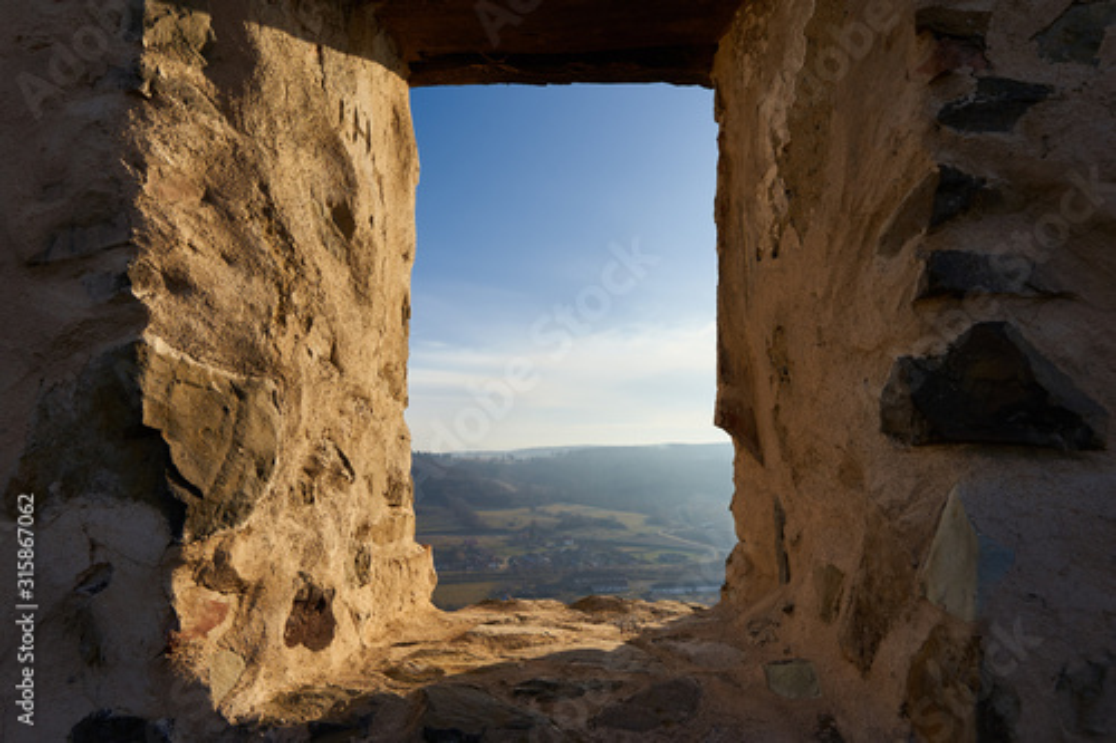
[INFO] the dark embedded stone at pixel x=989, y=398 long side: 11.6 in.
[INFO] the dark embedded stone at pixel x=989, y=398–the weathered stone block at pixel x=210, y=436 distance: 42.1 in.
